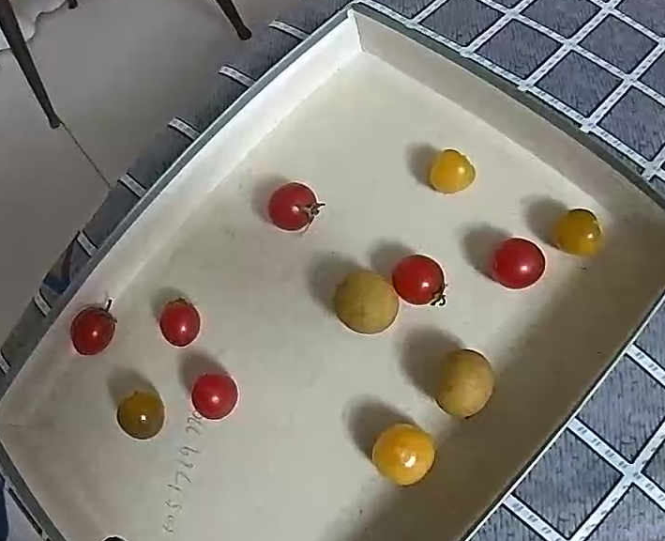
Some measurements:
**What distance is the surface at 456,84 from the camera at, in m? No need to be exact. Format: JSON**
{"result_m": 0.27}

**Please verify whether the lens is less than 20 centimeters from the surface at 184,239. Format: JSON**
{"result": false}

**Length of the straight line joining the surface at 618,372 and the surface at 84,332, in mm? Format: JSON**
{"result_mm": 249}

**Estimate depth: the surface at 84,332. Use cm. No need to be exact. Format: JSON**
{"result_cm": 27}

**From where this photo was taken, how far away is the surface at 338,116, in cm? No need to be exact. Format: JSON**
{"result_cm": 30}

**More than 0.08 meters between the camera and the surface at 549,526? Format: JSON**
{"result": true}

